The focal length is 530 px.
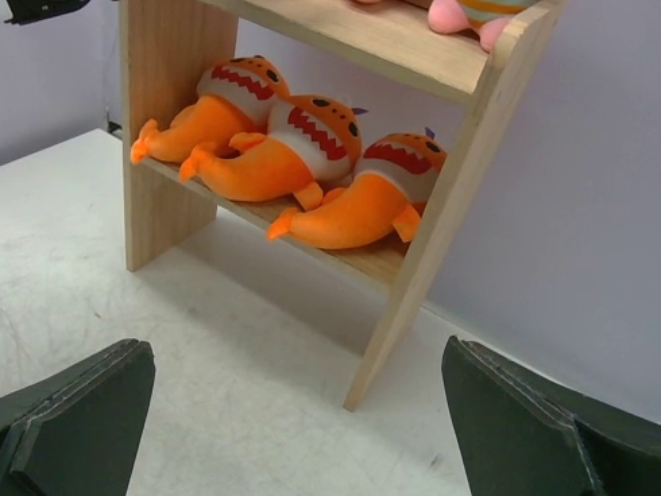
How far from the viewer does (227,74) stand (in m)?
0.662

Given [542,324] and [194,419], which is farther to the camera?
[542,324]

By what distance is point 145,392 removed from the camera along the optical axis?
137mm

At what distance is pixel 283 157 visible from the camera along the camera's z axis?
0.598 m

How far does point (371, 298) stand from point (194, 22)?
0.473 m

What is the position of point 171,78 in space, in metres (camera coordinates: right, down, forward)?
(-0.199, -0.212, 0.664)

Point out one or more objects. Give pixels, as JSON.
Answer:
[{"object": "shelf", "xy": [463, 183]}]

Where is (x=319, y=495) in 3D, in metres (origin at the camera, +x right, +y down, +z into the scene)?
(-0.013, 0.278, 0.581)

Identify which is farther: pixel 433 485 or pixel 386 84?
pixel 386 84

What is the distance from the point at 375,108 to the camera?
78.7 centimetres

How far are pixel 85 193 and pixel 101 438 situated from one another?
35.10 inches

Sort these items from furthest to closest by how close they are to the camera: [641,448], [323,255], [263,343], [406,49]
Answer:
[263,343], [323,255], [406,49], [641,448]

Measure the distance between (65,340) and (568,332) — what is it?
714mm

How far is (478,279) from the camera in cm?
84.4

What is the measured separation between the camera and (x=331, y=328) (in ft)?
2.581

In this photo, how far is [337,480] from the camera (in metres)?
0.600

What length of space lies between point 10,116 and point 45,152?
0.085 metres

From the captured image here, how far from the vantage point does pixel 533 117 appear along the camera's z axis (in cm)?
70.2
